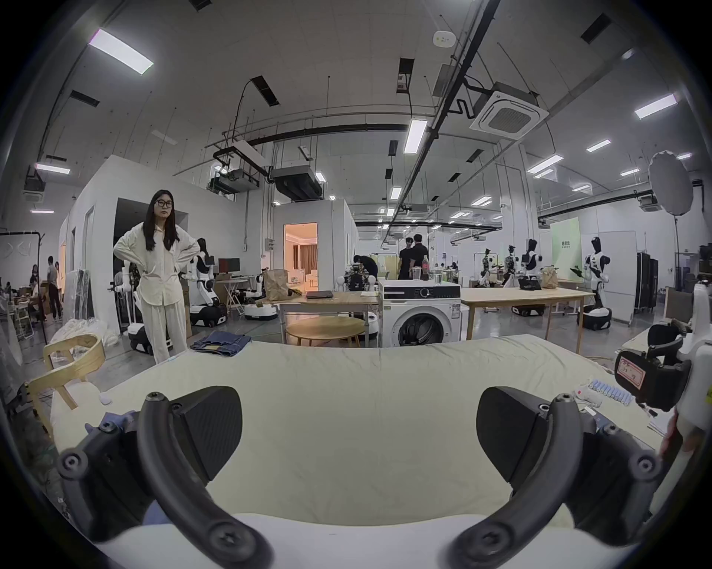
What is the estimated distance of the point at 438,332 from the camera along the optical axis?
1501mm

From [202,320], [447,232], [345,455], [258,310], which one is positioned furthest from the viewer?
[447,232]

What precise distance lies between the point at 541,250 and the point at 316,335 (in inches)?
277.79

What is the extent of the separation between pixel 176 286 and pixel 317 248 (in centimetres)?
534.0

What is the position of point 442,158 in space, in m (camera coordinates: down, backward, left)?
(-4.869, -6.775, -3.316)

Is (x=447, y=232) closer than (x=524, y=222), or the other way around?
(x=524, y=222)

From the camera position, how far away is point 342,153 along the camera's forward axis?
265.75 inches

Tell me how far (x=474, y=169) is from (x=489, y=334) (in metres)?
7.943

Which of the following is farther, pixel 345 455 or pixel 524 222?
pixel 524 222

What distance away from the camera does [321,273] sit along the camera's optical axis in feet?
21.085

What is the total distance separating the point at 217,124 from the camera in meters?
3.978

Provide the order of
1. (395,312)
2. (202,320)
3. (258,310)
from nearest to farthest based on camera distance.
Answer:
1. (395,312)
2. (202,320)
3. (258,310)

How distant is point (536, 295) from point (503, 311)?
2.985 m

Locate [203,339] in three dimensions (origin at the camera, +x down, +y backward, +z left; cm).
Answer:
(28.8, -91.2, 81.0)

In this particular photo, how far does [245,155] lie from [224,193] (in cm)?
245.4

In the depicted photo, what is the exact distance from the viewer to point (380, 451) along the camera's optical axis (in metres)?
0.379

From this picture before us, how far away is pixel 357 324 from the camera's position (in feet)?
6.440

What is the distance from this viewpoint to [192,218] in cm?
380.5

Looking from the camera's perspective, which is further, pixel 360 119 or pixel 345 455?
pixel 360 119

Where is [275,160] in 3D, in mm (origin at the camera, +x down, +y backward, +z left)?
(-3820, -5482, 2478)

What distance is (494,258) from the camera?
229.41 inches

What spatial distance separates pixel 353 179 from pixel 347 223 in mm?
3107

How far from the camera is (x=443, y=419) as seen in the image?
46.8 cm
